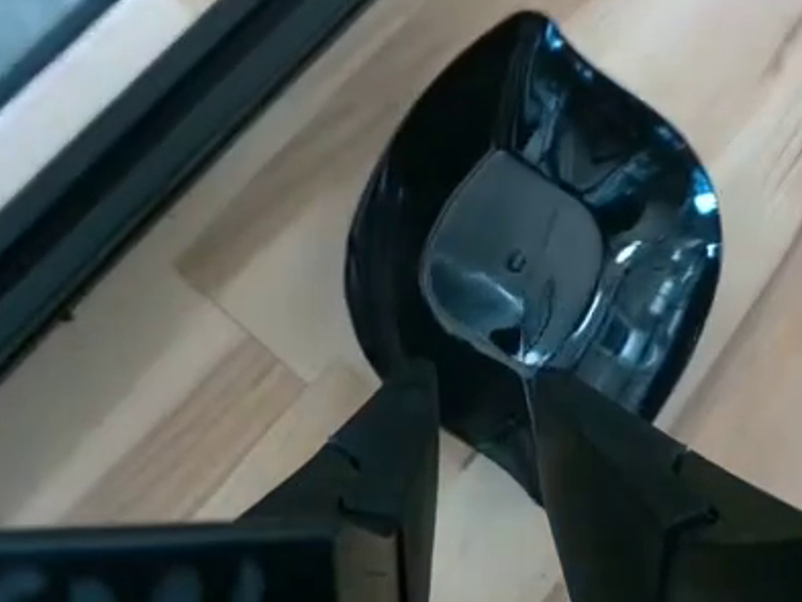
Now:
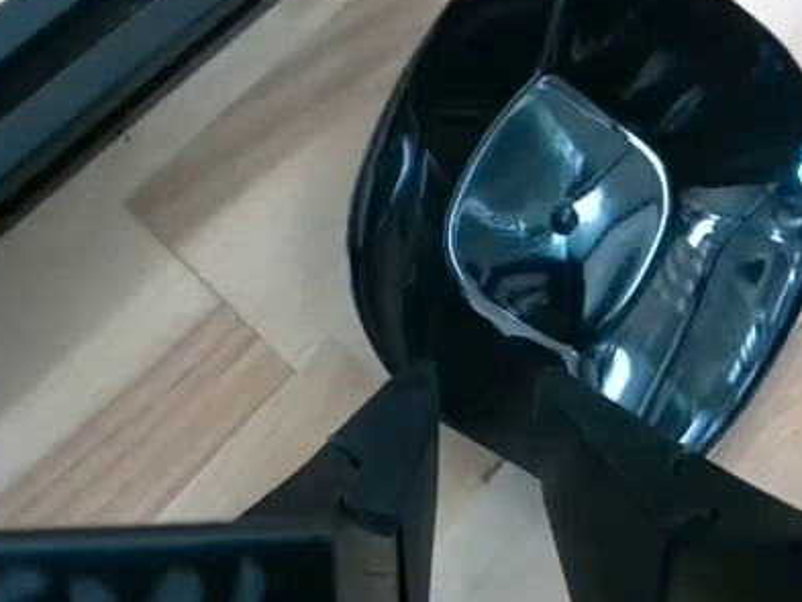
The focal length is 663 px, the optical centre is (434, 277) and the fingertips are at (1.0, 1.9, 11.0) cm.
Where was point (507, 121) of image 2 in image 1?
[466, 190]
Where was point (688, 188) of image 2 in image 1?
[612, 230]
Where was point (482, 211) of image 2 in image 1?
[451, 258]
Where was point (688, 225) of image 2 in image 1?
[616, 252]
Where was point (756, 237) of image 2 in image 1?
[662, 258]
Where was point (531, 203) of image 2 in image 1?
[489, 250]
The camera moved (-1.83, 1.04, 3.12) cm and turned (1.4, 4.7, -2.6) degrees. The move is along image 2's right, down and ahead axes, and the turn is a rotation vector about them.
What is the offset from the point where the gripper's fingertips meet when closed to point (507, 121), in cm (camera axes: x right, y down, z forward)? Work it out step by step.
Match in image 1: (466, 190)
Lens distortion: small
With the camera's turn undone = (466, 190) rotated by (-1.4, -4.7, 2.6) degrees = (415, 207)
Shift in x = 415 − 507 = -92 px
Pixels from centre = 415 − 434 = -19 px
Depth = (focal length × move right − pixels from centre × move ahead) ÷ shift = (663 × (-1.83) − (-19) × 3.12) ÷ (-92) = (-1213.29 − (-59.28)) ÷ (-92) = -1154.01 ÷ (-92) = 12.5 cm
Right of the camera = (x − centre x) × depth ÷ focal length = (507 − 434) × 12.5 ÷ 663 = 1.4 cm
Down from the camera = (y − centre y) × depth ÷ focal length = (121 − 277) × 12.5 ÷ 663 = -2.9 cm
From the fingertips = (right, down, depth) − fingertips = (1.4, -2.9, 12.5) − (1.0, 1.9, 11.0) = (0.4, -4.8, 1.5) cm
Between the fingers? no
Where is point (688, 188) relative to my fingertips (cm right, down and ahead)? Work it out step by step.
Match in image 1: (612, 230)
Lens distortion: small
With the camera's turn undone = (612, 230) rotated by (-1.4, -4.7, 2.6) degrees = (556, 254)
Shift in x = 556 − 688 = -132 px
Pixels from centre = 556 − 434 = 122 px
Depth = (focal length × move right − pixels from centre × move ahead) ÷ shift = (663 × (-1.83) − 122 × 3.12) ÷ (-132) = (-1213.29 − 380.64) ÷ (-132) = -1593.93 ÷ (-132) = 12.1 cm
Right of the camera = (x − centre x) × depth ÷ focal length = (688 − 434) × 12.1 ÷ 663 = 4.6 cm
Down from the camera = (y − centre y) × depth ÷ focal length = (188 − 277) × 12.1 ÷ 663 = -1.6 cm
From the fingertips = (right, down, depth) − fingertips = (4.6, -1.6, 12.1) − (1.0, 1.9, 11.0) = (3.6, -3.5, 1.1) cm
Between the fingers? no
